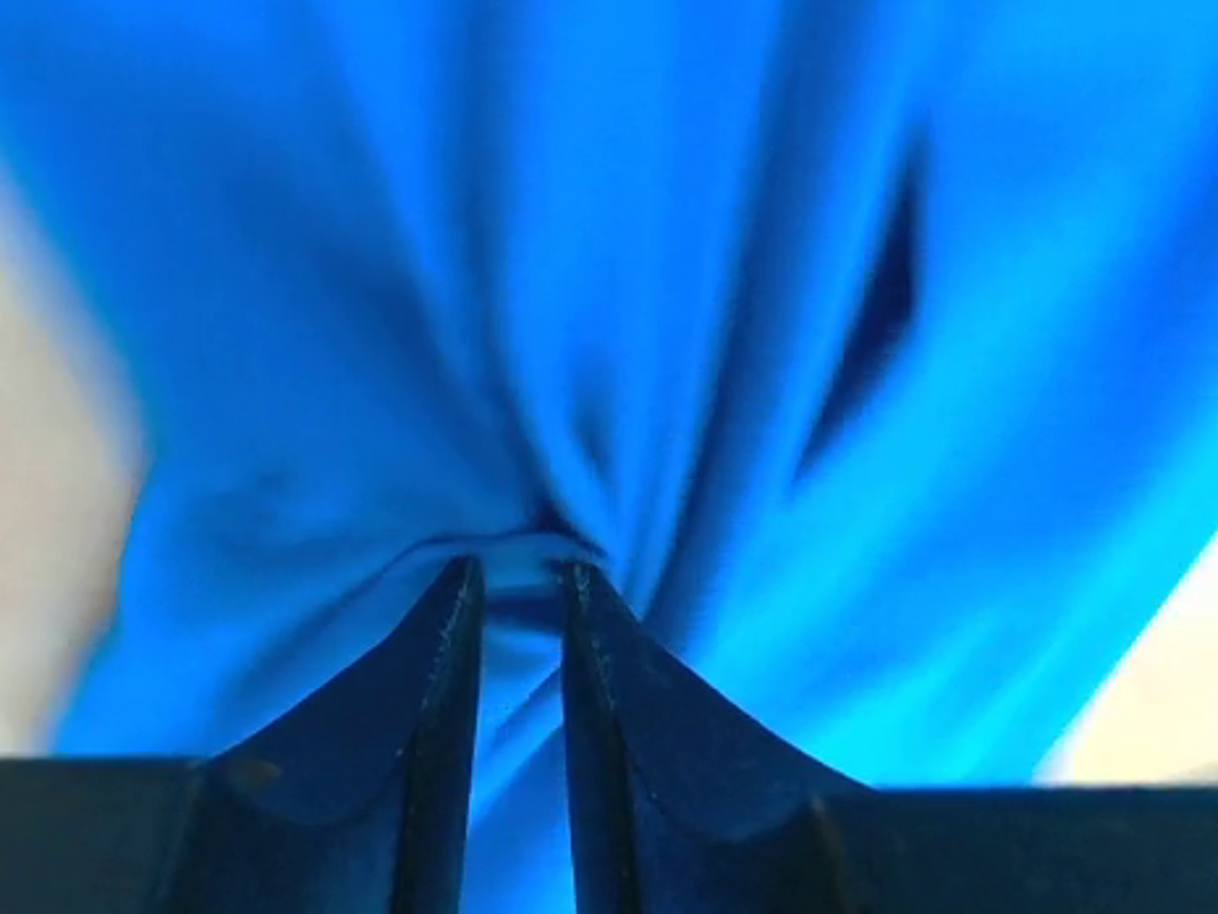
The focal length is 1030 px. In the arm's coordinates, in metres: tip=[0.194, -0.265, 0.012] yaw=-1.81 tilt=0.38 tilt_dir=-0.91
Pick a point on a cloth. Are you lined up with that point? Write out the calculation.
Cloth: at (797, 216)
Going straight down, the gripper lands at: (514, 575)
Offset right in the picture ≈ 0.035 m
Offset up in the picture ≈ 0.054 m
Picture right, in the arm's axes = (cos(yaw), sin(yaw)) = (cos(-1.81), sin(-1.81)) = (-0.237, -0.972)
Picture up, in the arm's axes = (-sin(yaw), cos(yaw)) = (0.972, -0.237)
Move = offset right × picture right + offset up × picture up = 0.035 × (-0.237, -0.972) + 0.054 × (0.972, -0.237) = (0.044, -0.047) m
New position = tip + move = (0.194, -0.265) + (0.044, -0.047) = (0.238, -0.312) m
Length of the move = √(0.044² + (-0.047)²) = 0.064 m
Lined up (within 0.02 m)? 0.064 ≥ 0.02, so no
